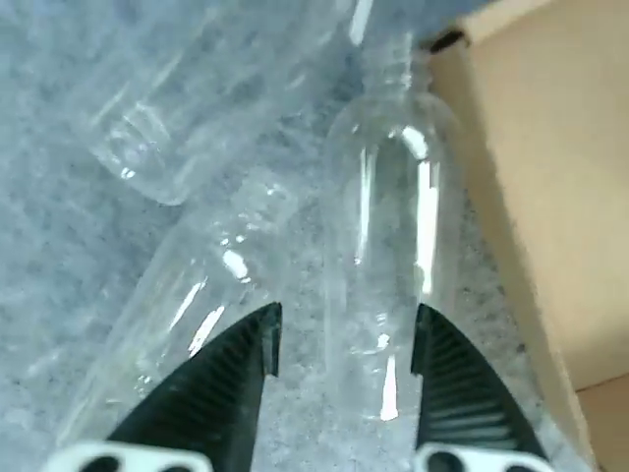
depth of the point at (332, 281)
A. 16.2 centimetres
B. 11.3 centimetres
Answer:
A
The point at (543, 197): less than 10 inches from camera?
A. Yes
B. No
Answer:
A
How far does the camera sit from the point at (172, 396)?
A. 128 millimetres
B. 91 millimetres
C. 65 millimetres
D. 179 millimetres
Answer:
B
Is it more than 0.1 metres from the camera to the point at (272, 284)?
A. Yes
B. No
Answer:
A
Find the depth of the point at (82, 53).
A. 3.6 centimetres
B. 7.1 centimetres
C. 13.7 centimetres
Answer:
C
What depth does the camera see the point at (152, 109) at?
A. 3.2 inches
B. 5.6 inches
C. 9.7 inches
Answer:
B
